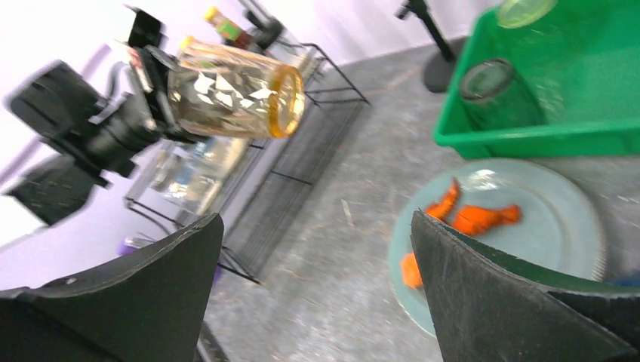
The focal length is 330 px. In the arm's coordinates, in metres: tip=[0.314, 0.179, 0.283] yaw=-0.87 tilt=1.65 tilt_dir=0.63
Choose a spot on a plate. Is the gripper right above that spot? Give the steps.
Plate: at (556, 237)
Spot straight below the gripper: below the picture
Error right in the picture ≈ 0.088 m
Error up in the picture ≈ 0.091 m
Picture right, in the arm's axes = (cos(yaw), sin(yaw)) = (cos(-0.87), sin(-0.87)) = (0.645, -0.764)
Picture up, in the arm's axes = (-sin(yaw), cos(yaw)) = (0.764, 0.645)
Move = error right × picture right + error up × picture up = 0.088 × (0.645, -0.764) + 0.091 × (0.764, 0.645) = (0.126, -0.009) m
New position = tip + move = (0.314, 0.179) + (0.126, -0.009) = (0.440, 0.170) m
Distance to move = √(0.126² + (-0.009)²) = 0.126 m
Lined up (within 0.02 m)? 0.126 ≥ 0.02, so no
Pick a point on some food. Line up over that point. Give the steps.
Food: at (476, 219)
Spot straight below the gripper: below the picture
Error right in the picture ≈ 0.031 m
Error up in the picture ≈ 0.130 m
Picture right, in the arm's axes = (cos(yaw), sin(yaw)) = (cos(-0.87), sin(-0.87)) = (0.645, -0.764)
Picture up, in the arm's axes = (-sin(yaw), cos(yaw)) = (0.764, 0.645)
Move = error right × picture right + error up × picture up = 0.031 × (0.645, -0.764) + 0.130 × (0.764, 0.645) = (0.119, 0.060) m
New position = tip + move = (0.314, 0.179) + (0.119, 0.060) = (0.433, 0.239) m
Distance to move = √(0.119² + 0.060²) = 0.133 m
Already lined up (within 0.02 m)? 0.133 ≥ 0.02, so no
